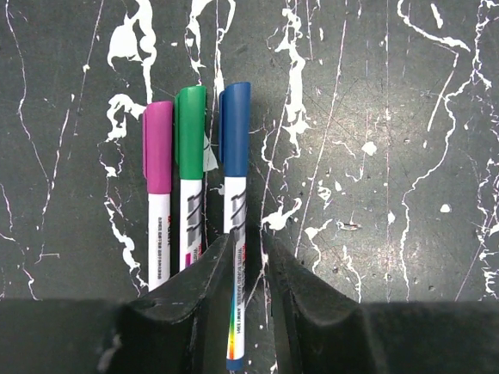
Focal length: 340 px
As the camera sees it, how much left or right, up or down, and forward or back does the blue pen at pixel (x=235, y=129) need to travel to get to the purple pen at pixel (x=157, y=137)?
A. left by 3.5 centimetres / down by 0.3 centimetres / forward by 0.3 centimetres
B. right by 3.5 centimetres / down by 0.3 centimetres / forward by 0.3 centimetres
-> A
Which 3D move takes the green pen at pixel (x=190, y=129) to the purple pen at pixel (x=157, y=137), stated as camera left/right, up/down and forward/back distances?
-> left by 1.5 centimetres / down by 0.4 centimetres / forward by 0.1 centimetres
